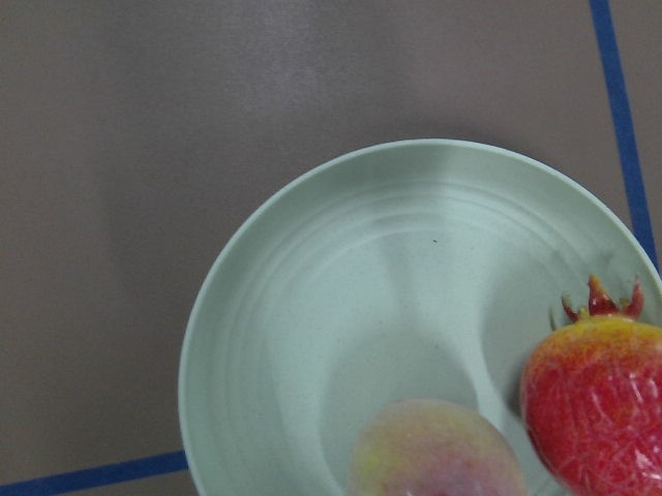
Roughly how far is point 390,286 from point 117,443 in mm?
155

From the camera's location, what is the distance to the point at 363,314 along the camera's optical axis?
233mm

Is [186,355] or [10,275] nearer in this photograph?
[186,355]

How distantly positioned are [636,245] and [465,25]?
0.133 m

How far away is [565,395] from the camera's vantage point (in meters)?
0.182

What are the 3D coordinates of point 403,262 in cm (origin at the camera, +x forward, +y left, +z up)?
(23.3, -3.6, -0.8)

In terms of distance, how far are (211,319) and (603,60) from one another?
0.233 m

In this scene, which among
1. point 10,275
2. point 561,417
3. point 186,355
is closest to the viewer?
point 561,417

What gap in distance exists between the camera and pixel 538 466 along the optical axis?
23.4cm

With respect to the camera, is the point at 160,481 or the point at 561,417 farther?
the point at 160,481

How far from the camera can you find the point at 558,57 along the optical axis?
24.1 centimetres

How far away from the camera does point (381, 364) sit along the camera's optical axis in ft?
0.767

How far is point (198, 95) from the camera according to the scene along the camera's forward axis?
0.233 m

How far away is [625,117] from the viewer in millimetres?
243

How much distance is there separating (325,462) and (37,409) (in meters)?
0.143

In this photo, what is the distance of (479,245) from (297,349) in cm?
10.2

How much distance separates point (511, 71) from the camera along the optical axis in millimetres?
240

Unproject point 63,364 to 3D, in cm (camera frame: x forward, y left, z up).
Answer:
(23.2, 13.1, -5.8)

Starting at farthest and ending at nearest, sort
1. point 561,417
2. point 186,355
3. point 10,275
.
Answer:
point 10,275, point 186,355, point 561,417

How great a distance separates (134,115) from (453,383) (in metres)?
0.204

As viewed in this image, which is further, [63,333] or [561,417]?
[63,333]

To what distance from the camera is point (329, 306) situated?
0.232 metres

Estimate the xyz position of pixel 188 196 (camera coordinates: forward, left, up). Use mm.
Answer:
(234, 70, 24)
